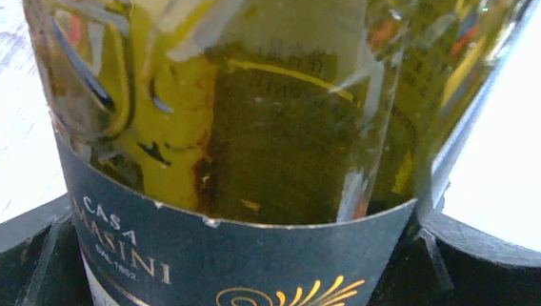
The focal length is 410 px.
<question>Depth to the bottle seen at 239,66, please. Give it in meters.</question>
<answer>0.050</answer>
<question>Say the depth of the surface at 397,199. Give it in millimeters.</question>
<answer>67</answer>
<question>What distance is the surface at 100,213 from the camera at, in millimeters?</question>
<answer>66</answer>
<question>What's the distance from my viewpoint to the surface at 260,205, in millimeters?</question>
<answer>60</answer>
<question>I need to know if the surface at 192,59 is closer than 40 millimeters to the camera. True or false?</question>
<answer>false</answer>
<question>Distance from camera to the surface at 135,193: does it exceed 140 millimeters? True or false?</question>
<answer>false</answer>
